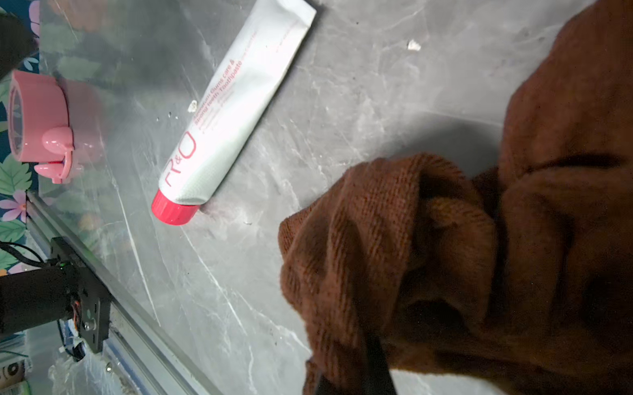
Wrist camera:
1. Who's closer to the camera, pixel (97, 343) or pixel (50, 99)? Answer in a sentence.
Looking at pixel (97, 343) and pixel (50, 99), the camera sits closer to pixel (97, 343).
2. From where this photo was taken, how far away is pixel (75, 80)? Tell me briefly.
The distance from the camera to pixel (75, 80) is 0.396 meters.
3. Quick one: depth of pixel (357, 122)? Tell me briefly.
Judging by eye, pixel (357, 122) is 0.130 meters from the camera.
4. How much farther from the camera is pixel (226, 132) than pixel (509, 360)? Tell me briefly.
The range offset of pixel (226, 132) beyond pixel (509, 360) is 0.080 meters.
5. What depth would a depth sensor at the camera report for pixel (150, 392)? Tell me briefly.
Pixel (150, 392) sits 0.288 meters from the camera.
6. How far apart, point to point, are pixel (75, 80) and pixel (150, 392)? Tell me briefly.
The straight-line distance between pixel (75, 80) and pixel (150, 392) is 0.377 meters.
